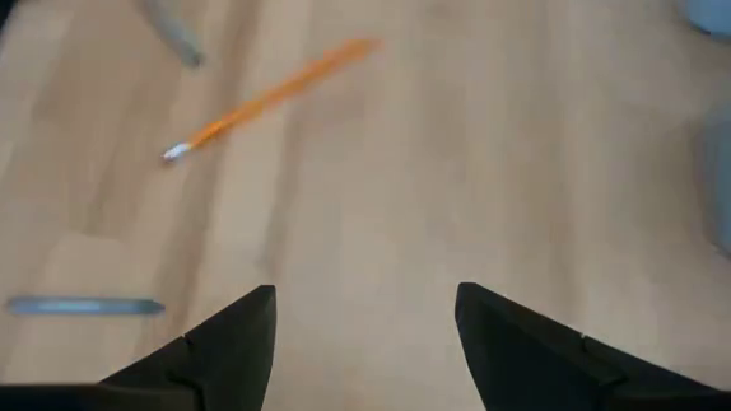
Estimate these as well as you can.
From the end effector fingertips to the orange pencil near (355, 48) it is 25.5 cm.
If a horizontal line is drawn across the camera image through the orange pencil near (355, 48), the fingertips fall below it.
